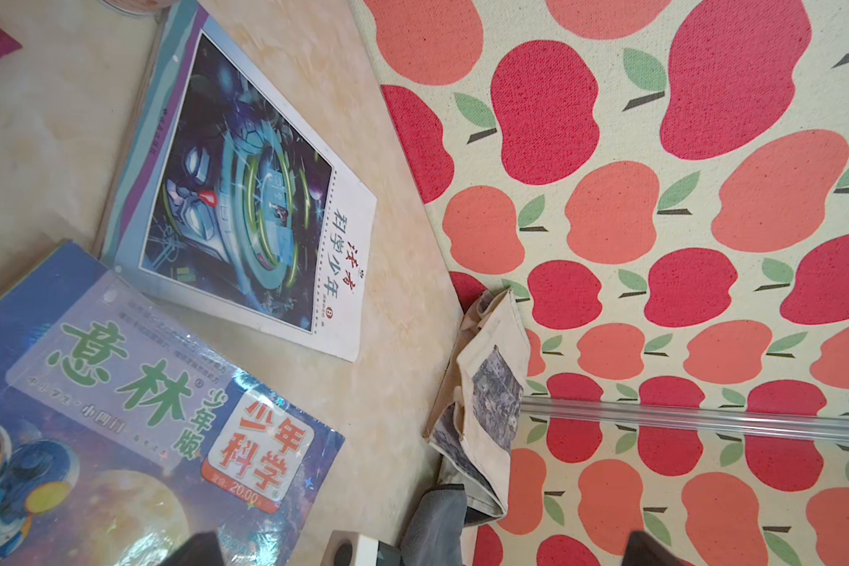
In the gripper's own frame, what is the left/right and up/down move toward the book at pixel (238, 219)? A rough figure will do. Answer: left 14cm, then up 1cm
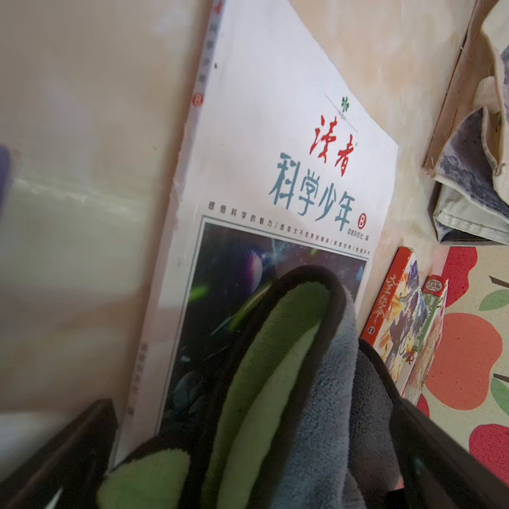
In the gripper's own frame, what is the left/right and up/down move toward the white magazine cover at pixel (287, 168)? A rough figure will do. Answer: right 2cm, then up 6cm
